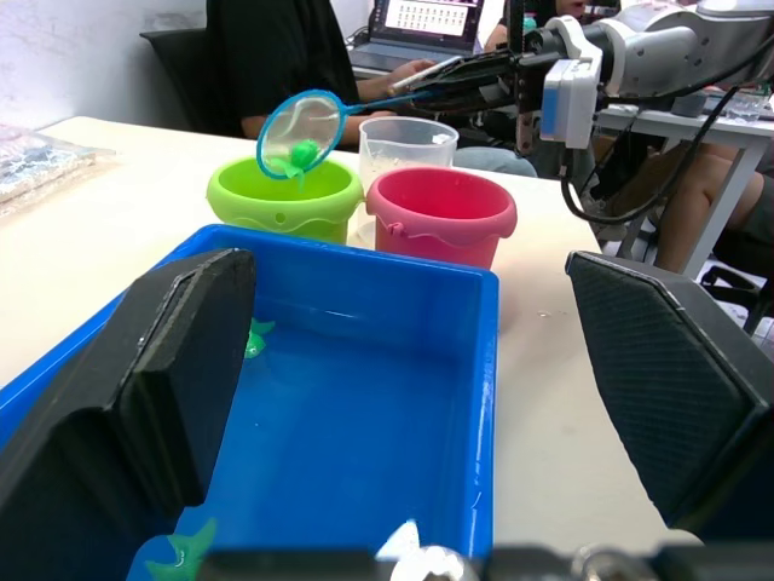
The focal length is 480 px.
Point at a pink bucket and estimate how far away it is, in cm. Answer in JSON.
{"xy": [444, 233], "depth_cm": 33.1}
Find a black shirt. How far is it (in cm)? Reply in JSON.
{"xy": [281, 49], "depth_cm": 89.4}
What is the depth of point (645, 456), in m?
0.07
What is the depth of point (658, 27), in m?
0.32
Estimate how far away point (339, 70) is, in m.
1.10
